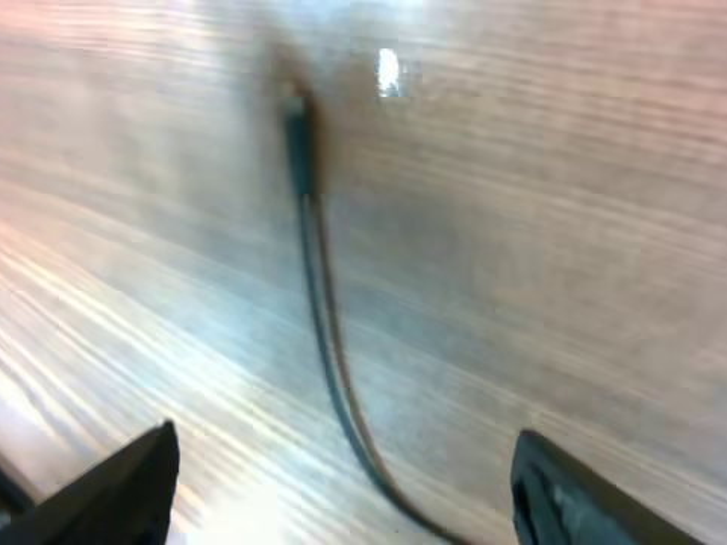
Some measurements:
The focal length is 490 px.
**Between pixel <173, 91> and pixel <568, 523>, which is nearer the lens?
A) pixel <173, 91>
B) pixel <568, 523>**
B

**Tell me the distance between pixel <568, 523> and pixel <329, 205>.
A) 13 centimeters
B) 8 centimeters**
A

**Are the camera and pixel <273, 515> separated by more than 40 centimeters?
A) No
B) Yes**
A

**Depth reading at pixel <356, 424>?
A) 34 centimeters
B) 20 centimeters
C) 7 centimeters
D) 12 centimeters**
B

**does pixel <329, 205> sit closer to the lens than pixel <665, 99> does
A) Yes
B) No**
B

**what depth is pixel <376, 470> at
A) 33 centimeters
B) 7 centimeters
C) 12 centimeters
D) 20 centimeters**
D

